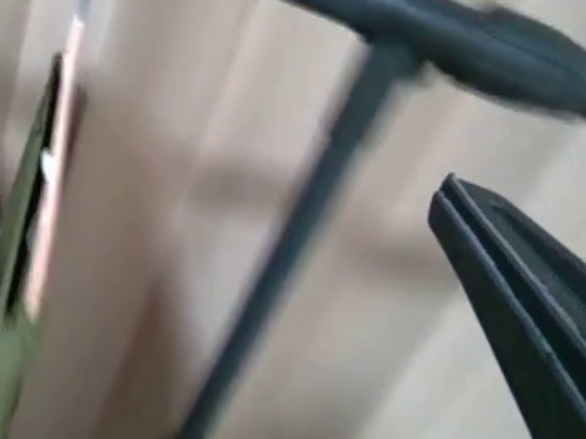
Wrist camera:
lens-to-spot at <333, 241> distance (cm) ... 54.6
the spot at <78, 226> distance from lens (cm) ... 57.2
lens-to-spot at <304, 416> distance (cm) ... 65.3
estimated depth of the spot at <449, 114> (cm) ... 49.5
